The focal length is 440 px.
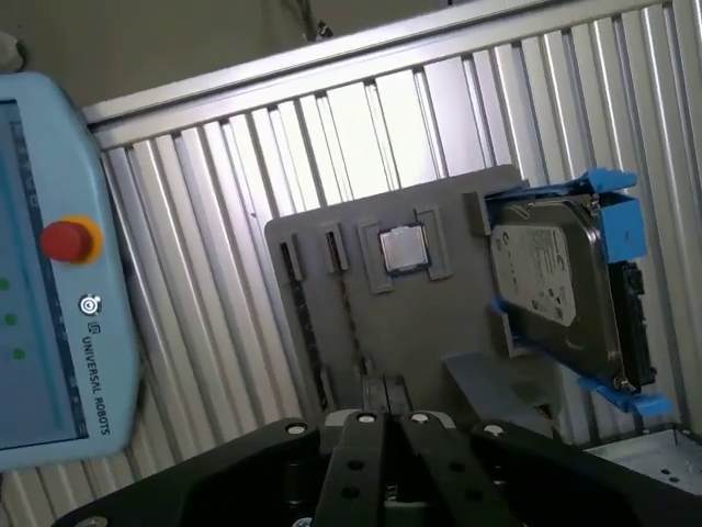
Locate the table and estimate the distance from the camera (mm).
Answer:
(210, 243), 354 mm

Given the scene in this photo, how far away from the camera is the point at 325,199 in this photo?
34.9 centimetres

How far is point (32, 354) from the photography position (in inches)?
13.10

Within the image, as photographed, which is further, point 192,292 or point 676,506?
point 192,292

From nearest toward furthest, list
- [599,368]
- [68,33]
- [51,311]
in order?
[599,368]
[51,311]
[68,33]

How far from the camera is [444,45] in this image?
33.4 centimetres

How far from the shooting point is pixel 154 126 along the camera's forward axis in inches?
13.37

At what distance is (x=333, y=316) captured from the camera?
1.151 feet

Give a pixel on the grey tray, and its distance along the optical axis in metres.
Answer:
[439, 318], 0.353 metres

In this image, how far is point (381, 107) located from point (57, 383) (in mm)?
333

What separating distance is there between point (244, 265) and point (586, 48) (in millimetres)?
320

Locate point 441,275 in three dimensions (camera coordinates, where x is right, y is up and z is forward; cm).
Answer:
(7.0, -0.5, 34.0)

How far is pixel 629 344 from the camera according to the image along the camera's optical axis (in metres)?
0.208

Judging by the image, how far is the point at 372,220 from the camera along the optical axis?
33.6 cm

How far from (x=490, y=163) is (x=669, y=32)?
16.8 cm

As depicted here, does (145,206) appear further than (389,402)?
Yes

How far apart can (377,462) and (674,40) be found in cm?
40.8

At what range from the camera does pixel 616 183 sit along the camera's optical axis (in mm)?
187

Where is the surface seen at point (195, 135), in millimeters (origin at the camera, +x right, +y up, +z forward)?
(-124, 105, 342)
